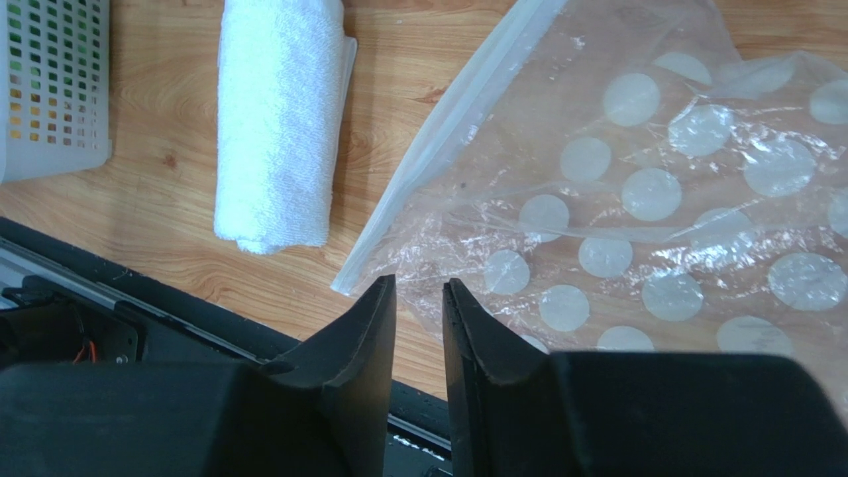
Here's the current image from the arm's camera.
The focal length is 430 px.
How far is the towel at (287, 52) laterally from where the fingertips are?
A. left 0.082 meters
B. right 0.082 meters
A

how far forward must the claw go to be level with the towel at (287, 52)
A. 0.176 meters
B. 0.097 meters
A

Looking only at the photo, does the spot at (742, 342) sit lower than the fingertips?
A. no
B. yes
B

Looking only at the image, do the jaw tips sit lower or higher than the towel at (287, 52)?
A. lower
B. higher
A

